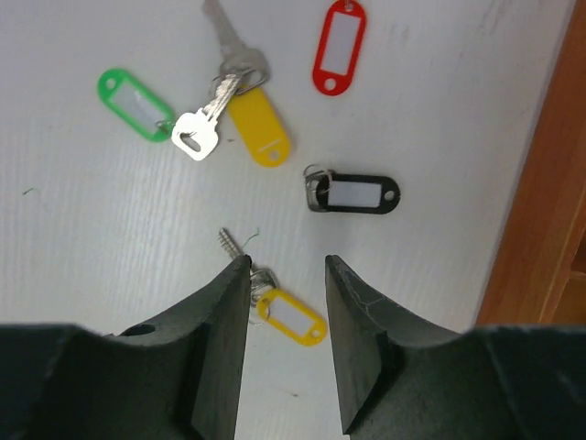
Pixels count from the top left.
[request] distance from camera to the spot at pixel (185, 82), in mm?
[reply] 196 millimeters.
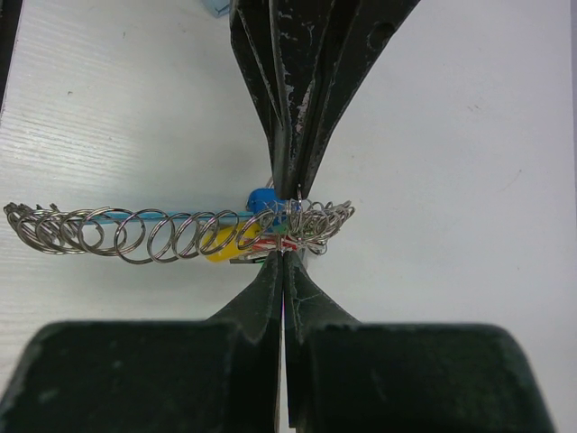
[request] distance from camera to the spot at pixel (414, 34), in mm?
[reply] 391 millimeters.
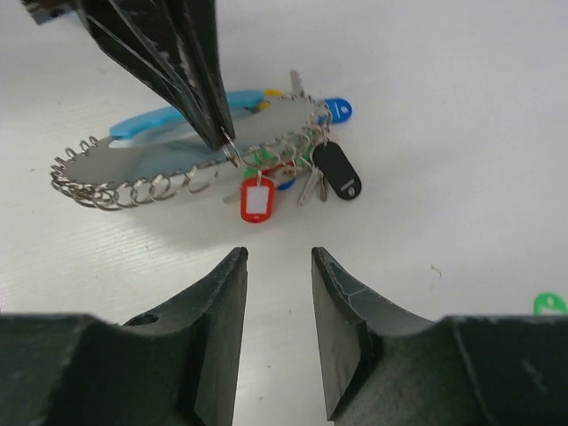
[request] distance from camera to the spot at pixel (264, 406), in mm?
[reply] 225 millimeters.
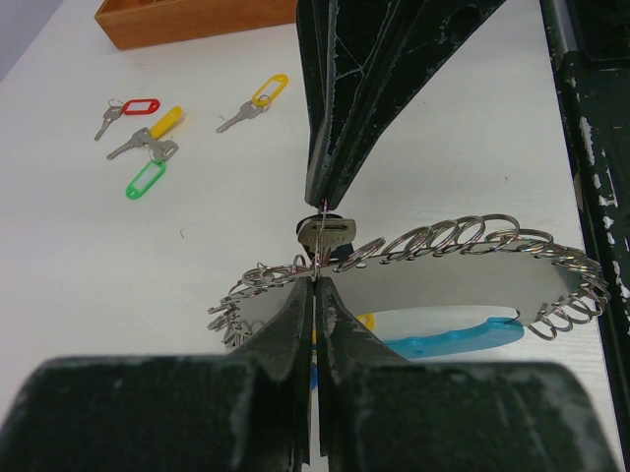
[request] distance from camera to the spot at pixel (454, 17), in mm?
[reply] 92 millimeters.
